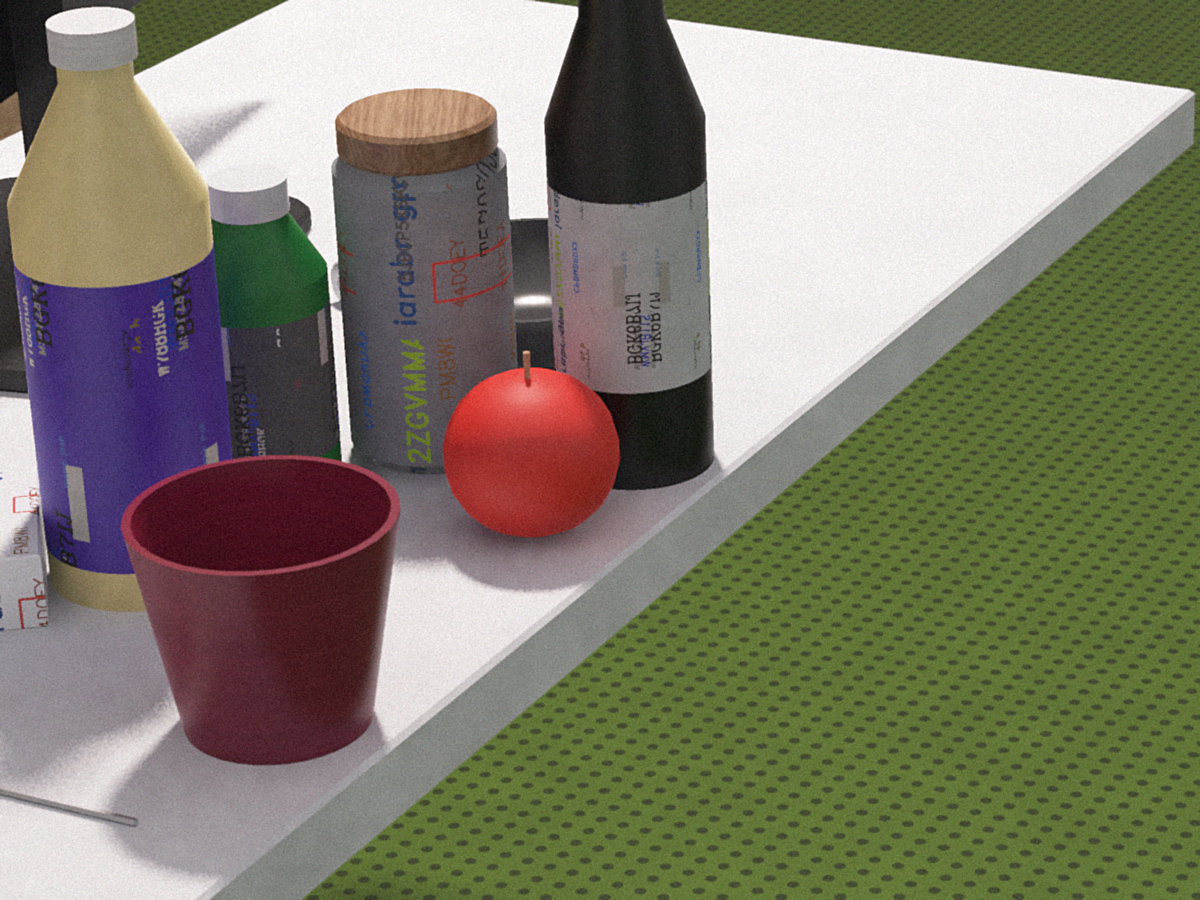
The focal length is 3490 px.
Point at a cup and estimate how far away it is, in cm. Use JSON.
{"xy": [268, 629], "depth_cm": 110.6}
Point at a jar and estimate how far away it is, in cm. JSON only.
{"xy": [420, 266], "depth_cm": 129.7}
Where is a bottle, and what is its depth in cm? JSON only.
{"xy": [272, 319], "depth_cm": 129.0}
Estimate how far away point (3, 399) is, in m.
1.42
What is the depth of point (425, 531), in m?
1.29
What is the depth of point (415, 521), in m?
1.30
